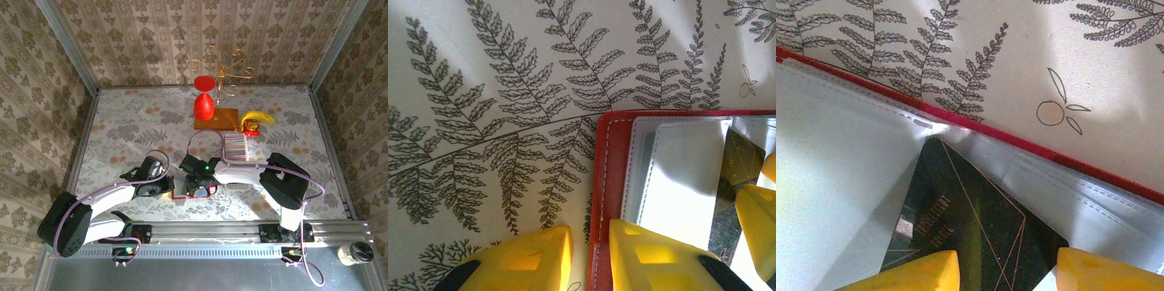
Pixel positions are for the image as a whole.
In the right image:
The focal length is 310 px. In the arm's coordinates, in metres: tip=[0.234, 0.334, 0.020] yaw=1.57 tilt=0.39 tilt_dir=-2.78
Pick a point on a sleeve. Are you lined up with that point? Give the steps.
Sleeve: pixel (1103, 205)
Spot straight below the gripper: (1008, 265)
Offset right in the picture: about 0.028 m
Offset up in the picture: about 0.018 m
Picture right, in the arm's axes = (cos(yaw), sin(yaw)) = (cos(1.57), sin(1.57)) = (0.001, 1.000)
Picture up, in the arm's axes = (-sin(yaw), cos(yaw)) = (-1.000, 0.001)
Move = offset right * picture right + offset up * picture up = 0.028 * (0.001, 1.000) + 0.018 * (-1.000, 0.001) = (-0.018, 0.028) m
Goal = tip + move = (0.234, 0.334) + (-0.018, 0.028) = (0.216, 0.362) m
Distance to move = sqrt((-0.018)^2 + 0.028^2) = 0.033 m
Lined up (within 0.02 m)? 0.033 >= 0.02, so no
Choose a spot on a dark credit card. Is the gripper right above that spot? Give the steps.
Dark credit card: pixel (967, 220)
Spot straight below the gripper: (1008, 265)
Offset right in the picture: about -0.013 m
Offset up in the picture: about 0.014 m
Picture right, in the arm's axes = (cos(yaw), sin(yaw)) = (cos(1.57), sin(1.57)) = (0.001, 1.000)
Picture up, in the arm's axes = (-sin(yaw), cos(yaw)) = (-1.000, 0.001)
Move = offset right * picture right + offset up * picture up = -0.013 * (0.001, 1.000) + 0.014 * (-1.000, 0.001) = (-0.014, -0.013) m
Goal = tip + move = (0.234, 0.334) + (-0.014, -0.013) = (0.220, 0.321) m
Distance to move = sqrt((-0.014)^2 + (-0.013)^2) = 0.019 m
Lined up (within 0.02 m)? 0.019 < 0.02, so yes
